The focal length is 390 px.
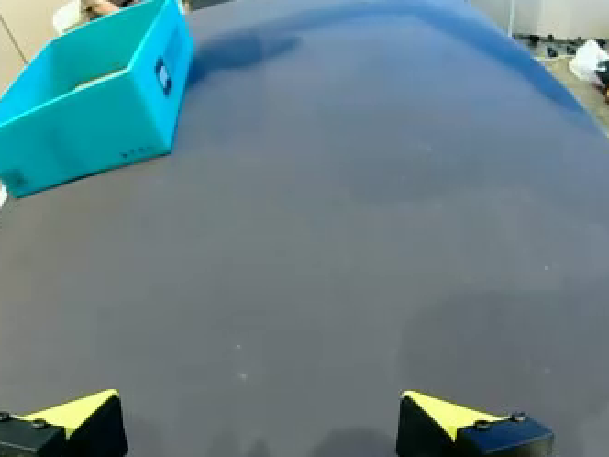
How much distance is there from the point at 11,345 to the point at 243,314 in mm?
291

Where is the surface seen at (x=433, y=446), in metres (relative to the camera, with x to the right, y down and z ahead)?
(0.034, 0.053, 0.082)

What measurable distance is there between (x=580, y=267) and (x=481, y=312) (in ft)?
0.437

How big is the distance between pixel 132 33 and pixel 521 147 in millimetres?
740

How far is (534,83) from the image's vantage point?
0.528 m

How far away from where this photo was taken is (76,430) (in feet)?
0.232

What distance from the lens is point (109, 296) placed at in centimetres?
37.4

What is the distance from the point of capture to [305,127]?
1.660 feet

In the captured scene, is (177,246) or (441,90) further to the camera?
(441,90)

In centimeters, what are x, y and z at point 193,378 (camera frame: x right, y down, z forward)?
(-9.5, 13.0, 30.9)

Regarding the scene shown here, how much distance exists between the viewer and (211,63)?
0.677 meters

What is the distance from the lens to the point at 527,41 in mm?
2109

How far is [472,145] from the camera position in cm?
44.7

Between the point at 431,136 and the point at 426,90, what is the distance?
11.1 cm

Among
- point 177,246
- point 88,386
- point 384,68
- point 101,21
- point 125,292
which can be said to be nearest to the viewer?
point 88,386

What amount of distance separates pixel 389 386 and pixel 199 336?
17.4 cm

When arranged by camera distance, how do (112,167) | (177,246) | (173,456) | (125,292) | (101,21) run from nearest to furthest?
(173,456)
(125,292)
(177,246)
(112,167)
(101,21)

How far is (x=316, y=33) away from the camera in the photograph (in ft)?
2.302

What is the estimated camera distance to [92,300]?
0.373m

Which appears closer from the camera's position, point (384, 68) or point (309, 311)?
point (309, 311)

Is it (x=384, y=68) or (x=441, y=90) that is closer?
(x=441, y=90)

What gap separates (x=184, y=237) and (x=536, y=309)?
36.8cm

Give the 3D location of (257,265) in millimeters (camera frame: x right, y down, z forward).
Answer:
(-46, 36, 376)
